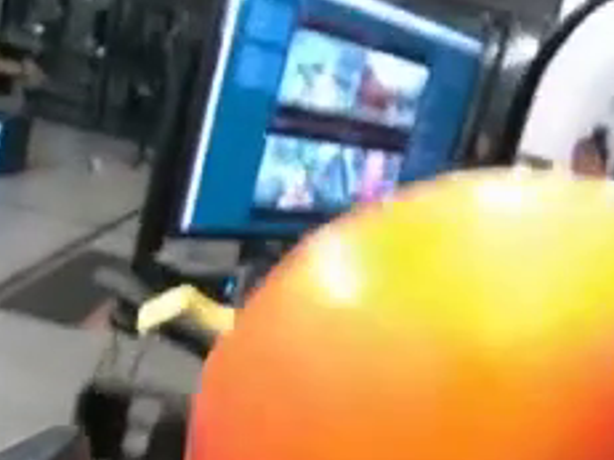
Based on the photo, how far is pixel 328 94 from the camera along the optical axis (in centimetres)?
138.5

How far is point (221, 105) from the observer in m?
1.23

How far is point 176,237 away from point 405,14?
1.783ft

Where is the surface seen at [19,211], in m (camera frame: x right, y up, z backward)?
(-1.742, 0.103, -5.276)

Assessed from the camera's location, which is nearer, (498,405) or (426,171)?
(498,405)

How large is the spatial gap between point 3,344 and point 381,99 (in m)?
2.43

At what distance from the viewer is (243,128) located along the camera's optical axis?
4.177ft

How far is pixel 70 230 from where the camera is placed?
5120 mm

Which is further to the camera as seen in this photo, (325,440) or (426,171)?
(426,171)

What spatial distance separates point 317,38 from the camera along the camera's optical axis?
1.33m

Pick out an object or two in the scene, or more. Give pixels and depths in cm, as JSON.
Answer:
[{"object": "mango", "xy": [442, 453], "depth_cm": 9.3}]

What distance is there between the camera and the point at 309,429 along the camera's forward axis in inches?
3.79

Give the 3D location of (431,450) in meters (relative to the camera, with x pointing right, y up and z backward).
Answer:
(0.014, -0.025, -0.094)

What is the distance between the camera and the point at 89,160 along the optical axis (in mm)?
5817

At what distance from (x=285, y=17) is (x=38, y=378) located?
2.31 meters

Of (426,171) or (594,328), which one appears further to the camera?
(426,171)

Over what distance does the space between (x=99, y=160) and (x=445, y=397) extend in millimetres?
5879

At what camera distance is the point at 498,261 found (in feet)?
0.32
